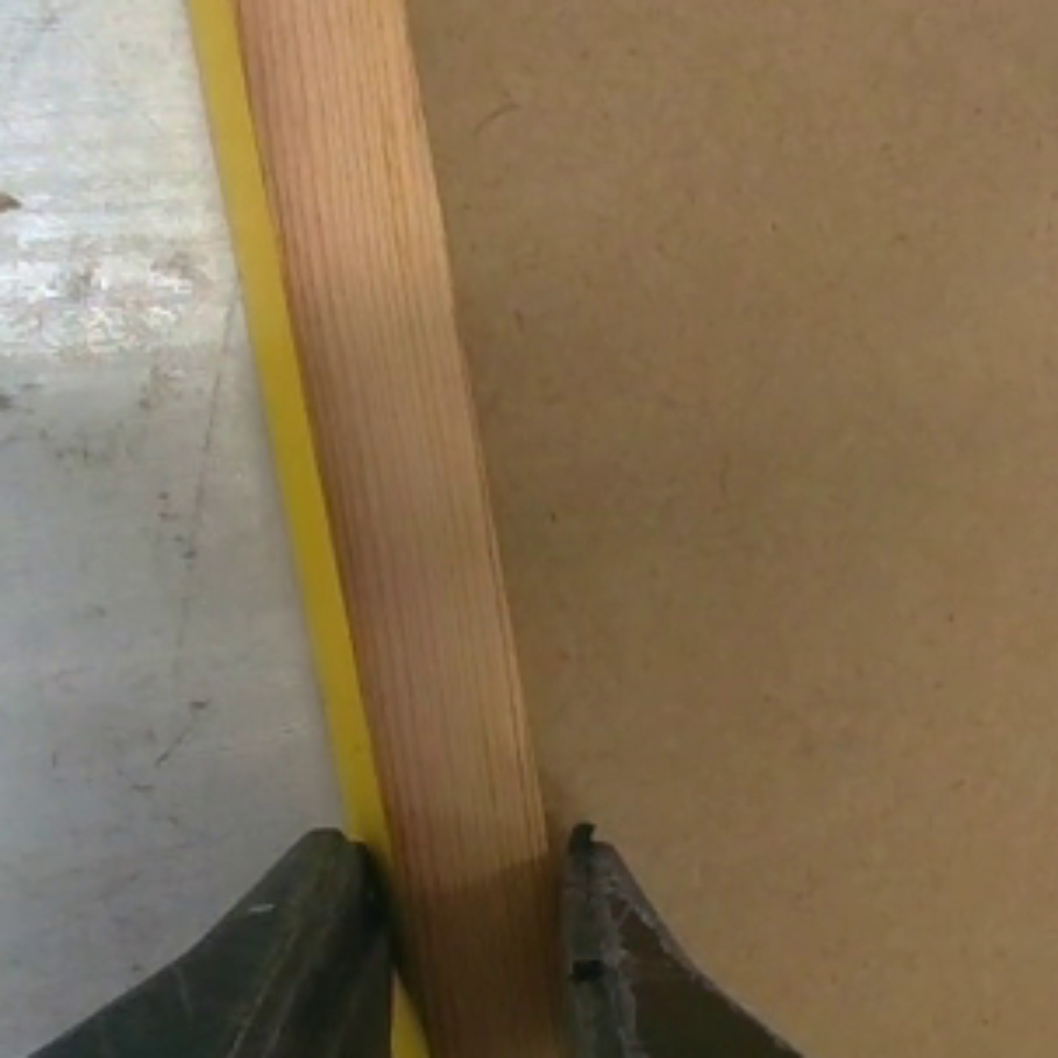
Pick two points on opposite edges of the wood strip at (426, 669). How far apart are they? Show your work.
True size ≈ 1.4 cm
Endpoints: (366, 680), (514, 654)
Apparent size = √((514 - 366)² + (680 - 654)²) = 150 px
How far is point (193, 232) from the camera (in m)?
0.14
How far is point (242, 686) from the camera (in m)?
0.15
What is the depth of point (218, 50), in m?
0.13
